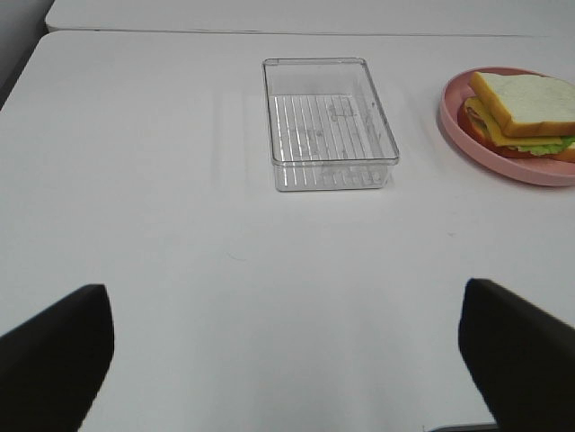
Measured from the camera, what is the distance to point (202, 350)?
1.184 feet

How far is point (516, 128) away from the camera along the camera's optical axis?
1.609ft

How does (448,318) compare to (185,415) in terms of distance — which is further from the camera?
(448,318)

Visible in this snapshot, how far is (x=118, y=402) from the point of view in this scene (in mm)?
332

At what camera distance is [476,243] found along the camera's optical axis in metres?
0.449

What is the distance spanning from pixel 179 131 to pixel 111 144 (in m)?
0.077

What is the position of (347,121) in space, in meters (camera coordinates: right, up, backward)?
(0.078, 0.096, -0.566)

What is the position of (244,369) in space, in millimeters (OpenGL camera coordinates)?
(-32, -137, -353)

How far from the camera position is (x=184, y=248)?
0.425m

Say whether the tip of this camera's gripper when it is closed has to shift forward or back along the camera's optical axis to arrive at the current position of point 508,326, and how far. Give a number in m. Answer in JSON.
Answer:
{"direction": "back", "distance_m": 0.022}

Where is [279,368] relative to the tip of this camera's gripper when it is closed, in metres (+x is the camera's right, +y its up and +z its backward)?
(-0.005, -0.105, -0.234)

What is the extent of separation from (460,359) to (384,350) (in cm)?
6.2

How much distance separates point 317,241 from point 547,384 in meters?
0.354

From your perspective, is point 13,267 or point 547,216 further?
point 547,216

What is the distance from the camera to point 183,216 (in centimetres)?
45.0

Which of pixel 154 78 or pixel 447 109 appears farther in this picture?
pixel 154 78

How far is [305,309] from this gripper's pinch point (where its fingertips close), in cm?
27.8

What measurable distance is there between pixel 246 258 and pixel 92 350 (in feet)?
1.029

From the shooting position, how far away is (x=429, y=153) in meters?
0.534

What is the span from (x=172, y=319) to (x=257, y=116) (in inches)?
11.15

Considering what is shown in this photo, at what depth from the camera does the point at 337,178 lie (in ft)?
1.571

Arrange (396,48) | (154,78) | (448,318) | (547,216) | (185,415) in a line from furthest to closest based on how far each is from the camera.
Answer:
1. (396,48)
2. (154,78)
3. (547,216)
4. (448,318)
5. (185,415)

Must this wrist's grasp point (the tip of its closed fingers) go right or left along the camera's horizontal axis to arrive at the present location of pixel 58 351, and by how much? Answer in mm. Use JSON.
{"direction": "left", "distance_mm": 48}

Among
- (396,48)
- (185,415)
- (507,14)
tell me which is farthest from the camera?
(507,14)

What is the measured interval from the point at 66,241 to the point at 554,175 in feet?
1.649

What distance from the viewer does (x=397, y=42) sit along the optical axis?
2.285ft

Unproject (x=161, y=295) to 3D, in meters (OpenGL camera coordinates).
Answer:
(-0.109, -0.087, -0.391)
